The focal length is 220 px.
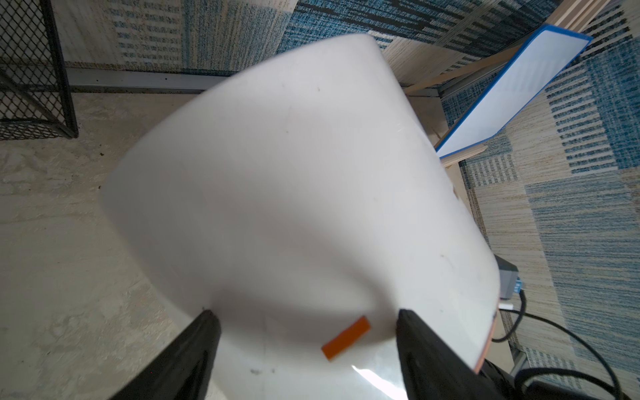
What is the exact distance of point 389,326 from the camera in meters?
0.092

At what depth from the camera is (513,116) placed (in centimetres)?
50.9

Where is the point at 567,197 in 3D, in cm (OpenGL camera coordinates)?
(58.3, -0.6, -50.3)

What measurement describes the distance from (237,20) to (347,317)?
0.328 meters

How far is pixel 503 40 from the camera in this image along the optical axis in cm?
50.2

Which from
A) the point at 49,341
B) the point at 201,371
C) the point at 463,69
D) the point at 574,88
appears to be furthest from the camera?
the point at 574,88

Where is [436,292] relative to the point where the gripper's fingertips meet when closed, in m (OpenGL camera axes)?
(0.059, 0.008, -0.009)

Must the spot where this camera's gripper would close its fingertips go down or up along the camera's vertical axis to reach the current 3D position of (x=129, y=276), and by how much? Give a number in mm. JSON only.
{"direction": "down", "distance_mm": 35}

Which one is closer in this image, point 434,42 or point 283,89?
point 283,89

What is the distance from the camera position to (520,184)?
0.570 meters

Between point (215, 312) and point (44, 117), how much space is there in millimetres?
177

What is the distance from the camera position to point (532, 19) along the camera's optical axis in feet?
1.472

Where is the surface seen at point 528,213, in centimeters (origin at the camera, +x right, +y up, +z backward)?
(55.6, -4.5, -56.6)

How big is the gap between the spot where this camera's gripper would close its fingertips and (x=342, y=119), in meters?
0.082

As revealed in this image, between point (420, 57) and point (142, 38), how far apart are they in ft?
1.628

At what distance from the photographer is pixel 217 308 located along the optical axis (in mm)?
91

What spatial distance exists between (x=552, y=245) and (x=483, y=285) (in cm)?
64.8

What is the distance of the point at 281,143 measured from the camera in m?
0.087

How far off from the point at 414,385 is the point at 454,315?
0.137ft

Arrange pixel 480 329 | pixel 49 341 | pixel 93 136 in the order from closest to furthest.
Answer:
pixel 480 329 < pixel 49 341 < pixel 93 136

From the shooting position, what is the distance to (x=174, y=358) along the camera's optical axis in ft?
0.221

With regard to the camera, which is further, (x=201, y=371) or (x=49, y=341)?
(x=49, y=341)

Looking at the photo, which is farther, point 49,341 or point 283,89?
point 49,341

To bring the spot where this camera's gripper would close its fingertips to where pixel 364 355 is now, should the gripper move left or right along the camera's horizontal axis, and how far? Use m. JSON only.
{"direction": "right", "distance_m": 0.022}

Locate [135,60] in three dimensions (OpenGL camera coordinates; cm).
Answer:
(-22.1, 16.0, -28.4)

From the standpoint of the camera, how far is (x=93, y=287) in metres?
0.230
